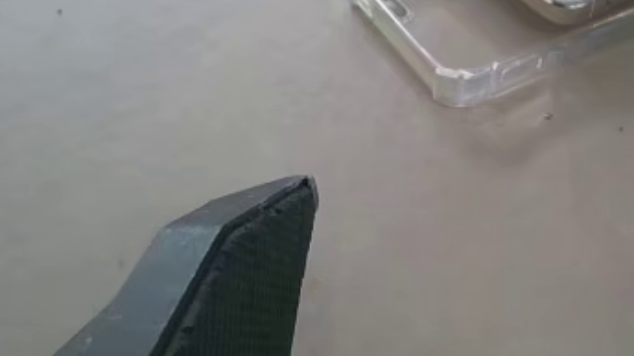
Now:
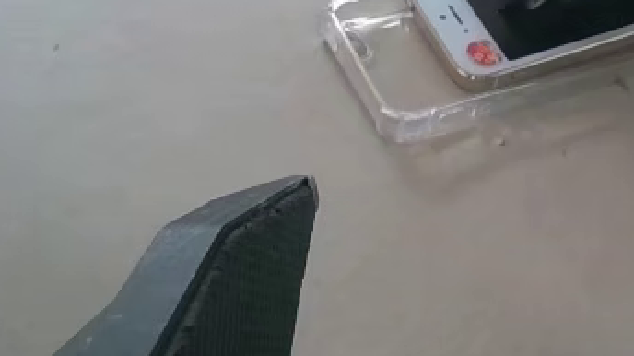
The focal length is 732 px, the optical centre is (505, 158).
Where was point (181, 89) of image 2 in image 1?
[189, 54]
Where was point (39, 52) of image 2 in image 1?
[44, 15]
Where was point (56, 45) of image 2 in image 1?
[62, 8]
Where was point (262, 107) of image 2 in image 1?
[276, 74]
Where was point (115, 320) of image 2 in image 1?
on the gripper
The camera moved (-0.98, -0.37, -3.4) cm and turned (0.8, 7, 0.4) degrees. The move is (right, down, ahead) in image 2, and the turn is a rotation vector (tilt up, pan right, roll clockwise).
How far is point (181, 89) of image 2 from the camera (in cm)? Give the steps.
Same point in image 1: (189, 54)
Lens distortion: small
With the camera's turn undone = (189, 54) rotated by (-0.8, -7, -0.4) degrees = (76, 61)
Parallax in x = 76 - 181 = -105 px
Pixels from centre = 76 - 505 = -429 px
Depth = (focal length * move right - pixels from centre * move ahead) / parallax = (732 * (-0.98) - (-429) * (-3.4)) / (-105) = (-717.36 - 1458.6) / (-105) = -2175.96 / (-105) = 20.7 cm
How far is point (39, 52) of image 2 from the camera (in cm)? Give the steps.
Same point in image 1: (44, 15)
Lens distortion: too large to triangulate
Depth ≈ 20.9 cm
